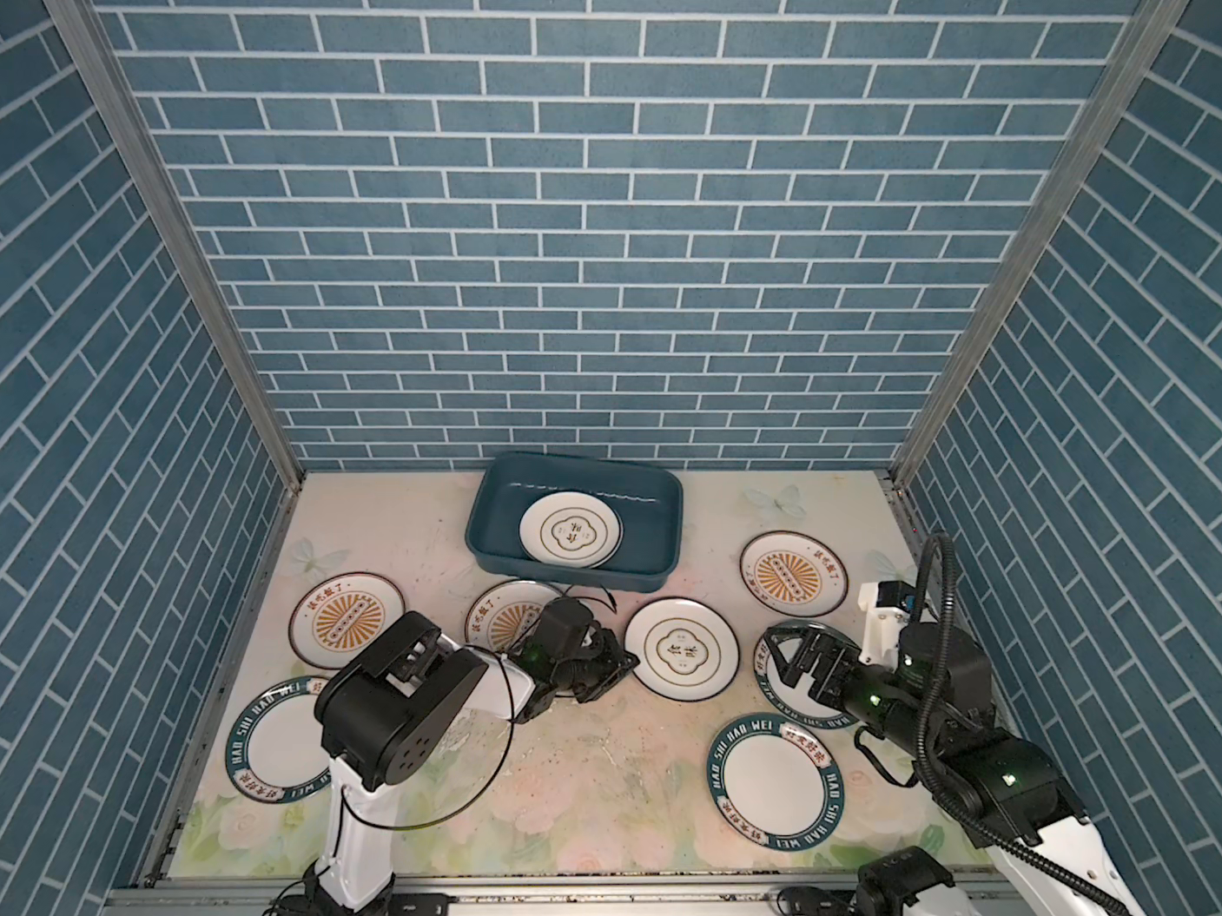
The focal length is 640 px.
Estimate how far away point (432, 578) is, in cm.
109.1
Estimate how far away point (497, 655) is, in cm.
70.9
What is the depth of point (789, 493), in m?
1.234
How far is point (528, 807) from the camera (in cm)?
84.9
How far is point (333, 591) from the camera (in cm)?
106.2
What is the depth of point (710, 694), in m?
0.933
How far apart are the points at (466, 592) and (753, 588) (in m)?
0.477
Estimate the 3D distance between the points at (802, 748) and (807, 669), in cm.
30.0
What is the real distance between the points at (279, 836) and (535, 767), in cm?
33.7
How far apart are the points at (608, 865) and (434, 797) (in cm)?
24.4
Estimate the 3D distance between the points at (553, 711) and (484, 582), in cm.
26.1
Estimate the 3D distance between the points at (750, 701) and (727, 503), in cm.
41.4
